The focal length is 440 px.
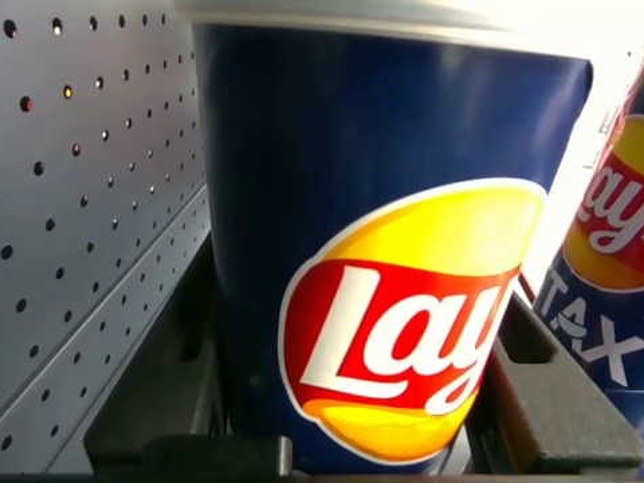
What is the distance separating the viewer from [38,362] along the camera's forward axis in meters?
0.201

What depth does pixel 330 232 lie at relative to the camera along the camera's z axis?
5.4 centimetres

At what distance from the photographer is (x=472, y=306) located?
0.204 ft

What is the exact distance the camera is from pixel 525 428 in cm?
6.7

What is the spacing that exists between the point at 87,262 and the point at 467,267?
230 millimetres

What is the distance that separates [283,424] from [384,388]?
1.8cm

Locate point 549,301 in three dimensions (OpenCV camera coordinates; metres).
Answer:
(0.081, 0.021, 0.163)

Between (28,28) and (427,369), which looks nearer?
(427,369)

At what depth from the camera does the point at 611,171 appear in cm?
13.9

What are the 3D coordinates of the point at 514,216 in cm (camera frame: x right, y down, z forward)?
(2.5, -0.3, 5.8)

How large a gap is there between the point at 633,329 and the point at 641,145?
0.053 metres

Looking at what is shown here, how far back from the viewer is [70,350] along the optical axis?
8.81 inches

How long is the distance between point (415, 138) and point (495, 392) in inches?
1.98

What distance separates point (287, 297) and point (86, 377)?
228 millimetres

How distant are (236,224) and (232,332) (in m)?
0.019

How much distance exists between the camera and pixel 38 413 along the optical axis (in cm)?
20.3

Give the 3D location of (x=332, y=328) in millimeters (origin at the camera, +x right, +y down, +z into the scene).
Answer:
(1, 12, 61)

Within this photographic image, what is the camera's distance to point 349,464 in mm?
72

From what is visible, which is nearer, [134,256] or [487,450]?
[487,450]

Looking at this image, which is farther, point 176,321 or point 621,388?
point 621,388

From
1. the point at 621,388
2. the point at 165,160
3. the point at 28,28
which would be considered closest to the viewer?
the point at 621,388

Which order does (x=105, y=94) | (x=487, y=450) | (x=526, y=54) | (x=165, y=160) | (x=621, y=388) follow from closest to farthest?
(x=526, y=54) < (x=487, y=450) < (x=621, y=388) < (x=105, y=94) < (x=165, y=160)

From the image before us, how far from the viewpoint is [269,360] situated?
66 millimetres
